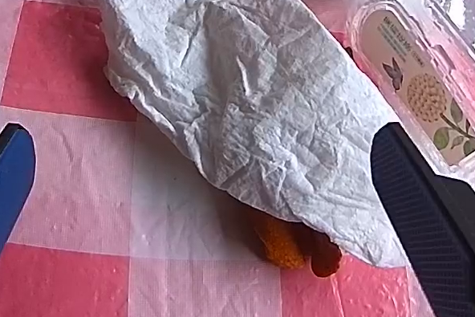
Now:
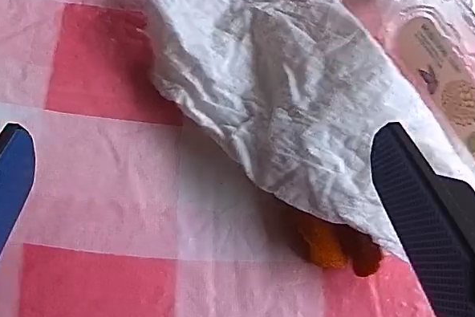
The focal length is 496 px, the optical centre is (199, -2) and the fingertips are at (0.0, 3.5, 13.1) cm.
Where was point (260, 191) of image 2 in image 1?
[212, 188]
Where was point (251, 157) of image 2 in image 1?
[202, 153]
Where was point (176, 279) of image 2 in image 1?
[129, 276]
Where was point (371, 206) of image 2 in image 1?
[327, 204]
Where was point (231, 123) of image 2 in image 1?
[183, 118]
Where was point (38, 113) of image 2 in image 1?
out of view
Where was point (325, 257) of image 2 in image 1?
[281, 256]
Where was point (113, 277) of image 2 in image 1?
[66, 273]
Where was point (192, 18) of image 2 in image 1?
[147, 13]
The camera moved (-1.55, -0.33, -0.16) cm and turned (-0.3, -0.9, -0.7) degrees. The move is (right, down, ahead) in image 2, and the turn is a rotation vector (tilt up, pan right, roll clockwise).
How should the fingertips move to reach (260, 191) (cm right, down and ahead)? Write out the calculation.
In image 1: (212, 188)
Lens distortion: significant, but it mostly cancels in the depth
Corrected for the turn = (212, 188) rotated by (0.3, 0.9, 0.7) degrees = (217, 185)
Disparity in x = 217 - 260 = -43 px
Pixels from centre = 217 - 199 = 18 px
Depth = (focal length * move right - pixels from centre * move ahead) / disparity = (496 * (-1.55) - 18 * (-0.16)) / (-43) = (-768.8 - (-2.88)) / (-43) = -765.92 / (-43) = 17.8 cm
Right of the camera ~ 2.3 cm
Down from the camera ~ 7.3 cm
Offset = (right, down, depth) - fingertips = (2.3, 7.3, 17.8) - (0.0, 3.5, 13.1) = (2.3, 3.8, 4.7) cm
Would closing now pinch that exact spot? no
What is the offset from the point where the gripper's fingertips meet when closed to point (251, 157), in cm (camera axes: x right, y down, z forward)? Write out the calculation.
In image 1: (202, 153)
Lens distortion: small
Corrected for the turn = (202, 153) rotated by (0.3, 0.9, 0.7) degrees = (208, 150)
Disparity in x = 208 - 251 = -43 px
Pixels from centre = 208 - 199 = 9 px
Depth = (focal length * move right - pixels from centre * move ahead) / disparity = (496 * (-1.55) - 9 * (-0.16)) / (-43) = (-768.8 - (-1.44)) / (-43) = -767.36 / (-43) = 17.8 cm
Right of the camera ~ 2.0 cm
Down from the camera ~ 6.0 cm
Offset = (right, down, depth) - fingertips = (2.0, 6.0, 17.8) - (0.0, 3.5, 13.1) = (2.0, 2.5, 4.7) cm
Would closing now pinch that exact spot? no
